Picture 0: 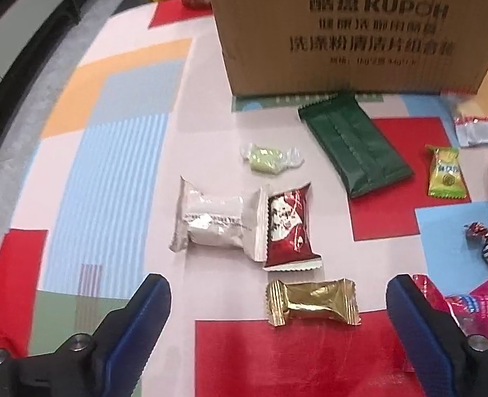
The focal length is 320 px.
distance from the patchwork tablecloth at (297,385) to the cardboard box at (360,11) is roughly 250mm
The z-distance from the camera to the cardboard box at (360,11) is 186mm.
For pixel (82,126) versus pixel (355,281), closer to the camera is pixel (355,281).
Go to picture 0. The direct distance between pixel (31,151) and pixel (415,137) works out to 1177mm.
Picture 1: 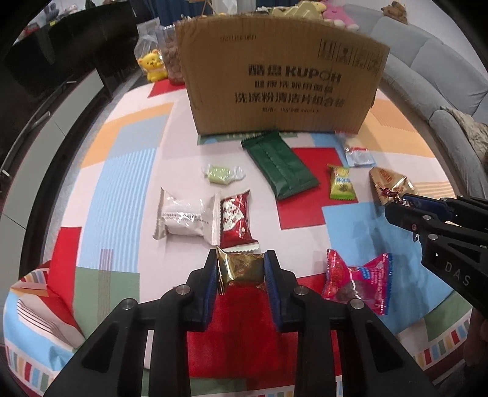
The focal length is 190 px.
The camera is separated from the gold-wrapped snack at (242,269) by 105mm.
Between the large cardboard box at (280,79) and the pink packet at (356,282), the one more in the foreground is the pink packet.
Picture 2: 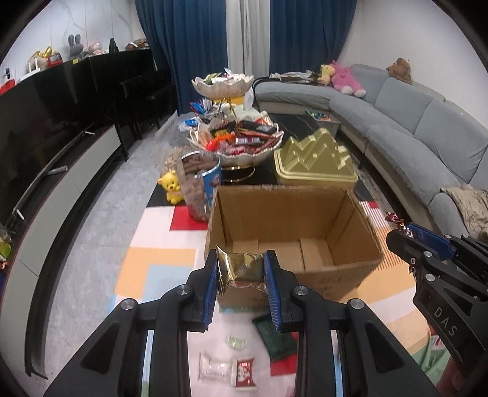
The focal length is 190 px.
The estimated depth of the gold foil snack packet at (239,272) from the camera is 107mm.
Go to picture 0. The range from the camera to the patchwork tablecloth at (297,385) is 165mm.
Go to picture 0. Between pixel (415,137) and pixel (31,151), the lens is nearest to pixel (415,137).
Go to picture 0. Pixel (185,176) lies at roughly 252mm from the camera.
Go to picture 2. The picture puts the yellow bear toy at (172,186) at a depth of 465mm.
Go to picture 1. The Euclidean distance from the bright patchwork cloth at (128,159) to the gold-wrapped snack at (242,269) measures 239mm.
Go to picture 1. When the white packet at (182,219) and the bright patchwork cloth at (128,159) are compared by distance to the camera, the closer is the white packet.
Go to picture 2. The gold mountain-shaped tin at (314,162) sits 387mm from the camera.
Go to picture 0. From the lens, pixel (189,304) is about 202mm away.
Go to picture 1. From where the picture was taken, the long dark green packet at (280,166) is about 201mm away.
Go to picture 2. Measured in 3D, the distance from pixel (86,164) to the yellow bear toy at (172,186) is 1087mm.
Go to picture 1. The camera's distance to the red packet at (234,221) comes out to 163mm.
